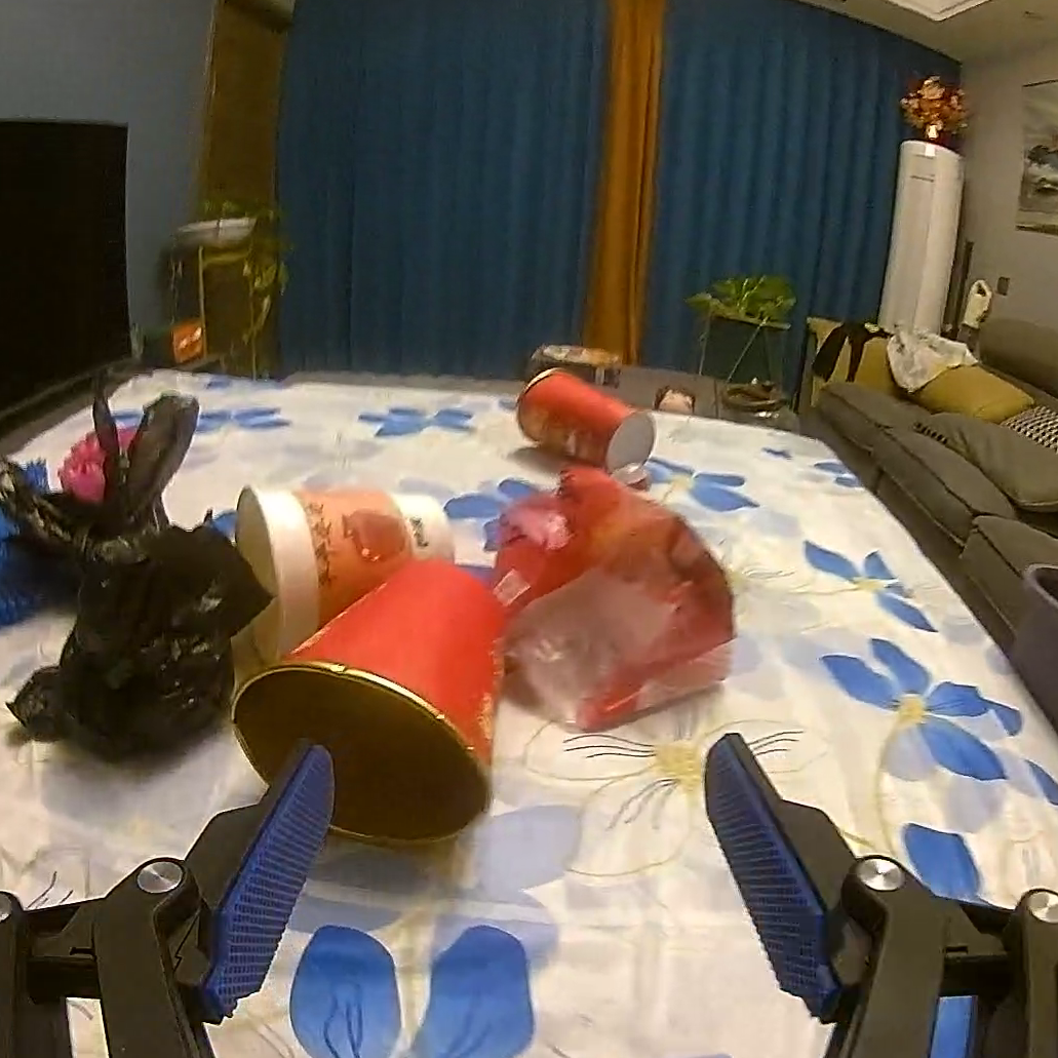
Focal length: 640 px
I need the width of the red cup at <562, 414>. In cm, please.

5.6

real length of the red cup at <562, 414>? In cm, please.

10.7

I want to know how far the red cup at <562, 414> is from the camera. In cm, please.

45.1

